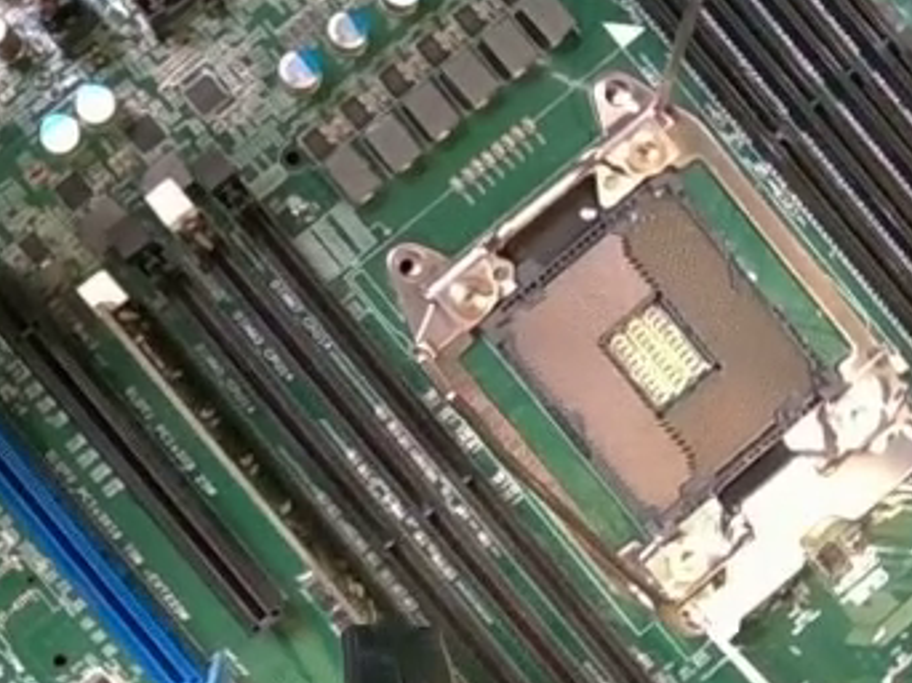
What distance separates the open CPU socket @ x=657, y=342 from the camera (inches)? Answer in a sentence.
The range from the camera to the open CPU socket @ x=657, y=342 is 8.6 inches.
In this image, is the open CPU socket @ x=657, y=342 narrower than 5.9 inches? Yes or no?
Yes
